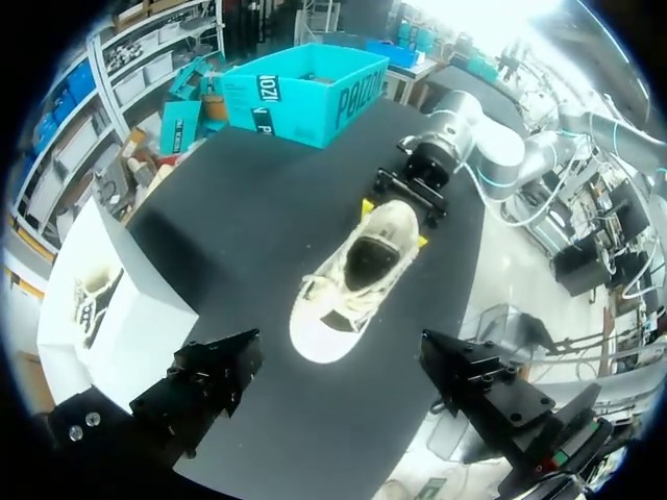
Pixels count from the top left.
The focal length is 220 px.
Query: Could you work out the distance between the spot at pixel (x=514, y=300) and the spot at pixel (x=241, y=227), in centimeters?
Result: In the real scene, the spot at pixel (x=514, y=300) and the spot at pixel (x=241, y=227) are separated by 164.9 centimeters, point to point.
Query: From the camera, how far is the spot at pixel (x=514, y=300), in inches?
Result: The distance from the camera to the spot at pixel (x=514, y=300) is 46.0 inches.
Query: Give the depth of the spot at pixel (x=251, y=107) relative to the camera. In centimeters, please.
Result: The depth of the spot at pixel (x=251, y=107) is 37.9 centimeters.
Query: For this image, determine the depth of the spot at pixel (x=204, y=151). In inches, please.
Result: The range from the camera to the spot at pixel (x=204, y=151) is 16.1 inches.
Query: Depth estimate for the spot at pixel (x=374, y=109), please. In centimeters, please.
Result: The distance between the lens and the spot at pixel (x=374, y=109) is 54.0 centimeters.
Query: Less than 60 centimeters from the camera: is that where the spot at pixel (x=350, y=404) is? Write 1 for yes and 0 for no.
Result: 1
